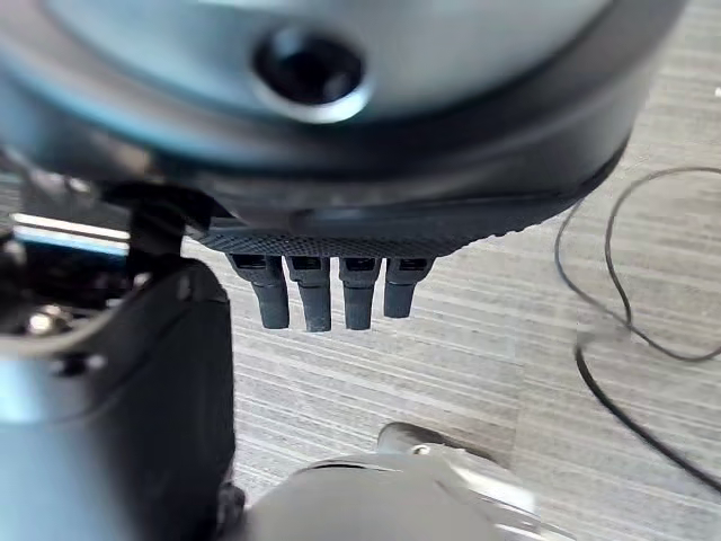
Operator: I want to know how far the spot at (477, 173) is from the camera.
A: 6.0 centimeters
B: 3.5 centimeters
Robot: A
Operator: Is the spot at (339, 513) further back in the scene than the spot at (420, 202)?
A: No
B: Yes
Robot: B
Operator: Depth of the spot at (73, 99) from the viewer?
A: 9.4 centimeters
B: 4.4 centimeters
Robot: B
Operator: What's the camera depth reading for the spot at (625, 88)?
A: 8.2 centimeters
B: 12.5 centimeters
C: 5.4 centimeters
Robot: C
